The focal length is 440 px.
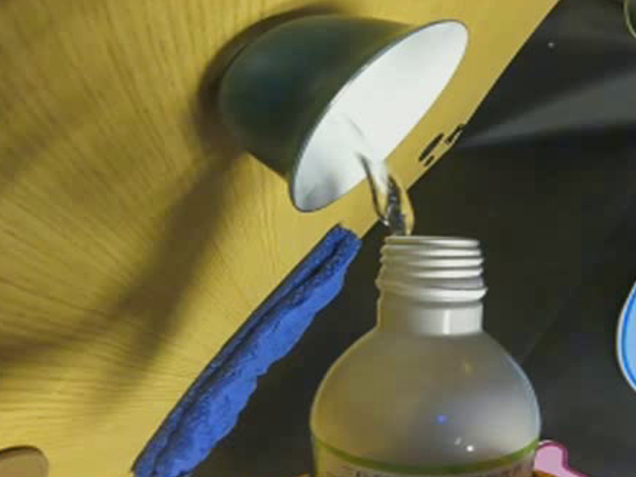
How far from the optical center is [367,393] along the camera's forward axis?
0.329 ft

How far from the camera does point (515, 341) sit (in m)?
0.46

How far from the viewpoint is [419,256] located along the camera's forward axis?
0.11 metres

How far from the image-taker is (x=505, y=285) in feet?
1.55

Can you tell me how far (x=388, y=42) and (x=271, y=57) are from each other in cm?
3.5

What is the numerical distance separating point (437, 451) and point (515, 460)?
0.02 meters

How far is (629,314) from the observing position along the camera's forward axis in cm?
38.2

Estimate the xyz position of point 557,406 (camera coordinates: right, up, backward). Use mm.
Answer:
(273, -214, -415)

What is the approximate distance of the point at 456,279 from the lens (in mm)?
105

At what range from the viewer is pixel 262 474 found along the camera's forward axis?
47.5 cm

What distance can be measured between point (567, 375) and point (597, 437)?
0.326ft

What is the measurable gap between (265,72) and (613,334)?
468 millimetres

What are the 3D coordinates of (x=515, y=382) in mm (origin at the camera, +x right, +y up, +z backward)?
(51, -41, -99)

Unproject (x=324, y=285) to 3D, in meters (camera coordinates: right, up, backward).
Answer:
(0.006, -0.049, -0.406)

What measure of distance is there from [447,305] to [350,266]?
47.6 centimetres

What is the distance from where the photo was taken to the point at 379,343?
110 mm

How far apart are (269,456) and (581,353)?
413mm

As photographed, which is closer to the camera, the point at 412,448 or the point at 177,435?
the point at 412,448

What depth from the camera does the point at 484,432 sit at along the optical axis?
0.09m
